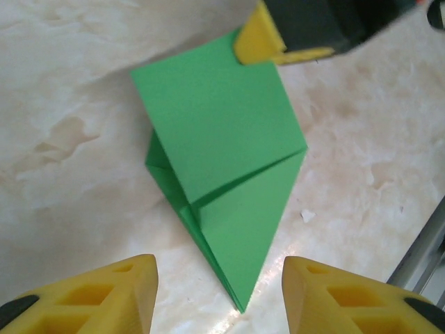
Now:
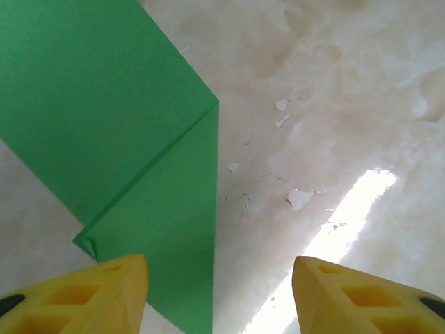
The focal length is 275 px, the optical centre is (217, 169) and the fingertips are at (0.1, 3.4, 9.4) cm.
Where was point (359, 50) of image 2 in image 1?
[344, 139]
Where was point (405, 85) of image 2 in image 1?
[364, 165]
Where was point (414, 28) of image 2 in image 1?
[370, 136]
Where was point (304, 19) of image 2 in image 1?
[320, 114]
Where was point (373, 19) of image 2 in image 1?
[351, 125]
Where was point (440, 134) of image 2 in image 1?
[378, 197]
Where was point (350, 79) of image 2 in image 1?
[339, 154]
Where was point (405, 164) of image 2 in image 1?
[362, 209]
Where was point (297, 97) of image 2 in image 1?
[311, 155]
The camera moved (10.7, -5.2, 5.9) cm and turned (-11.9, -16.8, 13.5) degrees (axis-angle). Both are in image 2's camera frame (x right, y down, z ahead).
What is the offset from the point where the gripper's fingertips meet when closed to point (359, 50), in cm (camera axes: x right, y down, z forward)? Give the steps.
Same point in image 1: (344, 139)
Lens distortion: small
With the camera's turn undone = (344, 139) rotated by (11.9, 16.8, -13.5) degrees = (452, 16)
Parallax in x = 452 − 359 = 93 px
Pixels from centre = 452 − 217 = 235 px
Depth = (focal length × move right − pixels from centre × move ahead) / parallax = (275 × 10.7 − 235 × 5.9) / 93 = (2942.5 − 1386.5) / 93 = 1556 / 93 = 16.7 cm
Right of the camera = (x − centre x) × depth / focal length = (359 − 217) × 16.7 / 275 = 8.6 cm
Down from the camera = (y − centre y) × depth / focal length = (50 − 169) × 16.7 / 275 = -7.2 cm
From the fingertips = (right, down, depth) − fingertips = (8.6, -7.2, 16.7) − (0.1, 3.4, 9.4) = (8.5, -10.6, 7.3) cm
Is that point where the fingertips would close? no
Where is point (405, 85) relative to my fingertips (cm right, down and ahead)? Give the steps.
Same point in image 1: (364, 165)
Lens distortion: small
With the camera's turn undone = (364, 165) rotated by (11.9, 16.8, -13.5) degrees = (486, 42)
Parallax in x = 486 − 405 = 81 px
Pixels from centre = 486 − 217 = 269 px
Depth = (focal length × move right − pixels from centre × move ahead) / parallax = (275 × 10.7 − 269 × 5.9) / 81 = (2942.5 − 1587.1) / 81 = 1355.4 / 81 = 16.7 cm
Right of the camera ≈ 11.6 cm
Down from the camera ≈ -5.2 cm
From the fingertips = (right, down, depth) − fingertips = (11.6, -5.2, 16.7) − (0.1, 3.4, 9.4) = (11.5, -8.6, 7.3) cm
Is that point where the fingertips would close? no
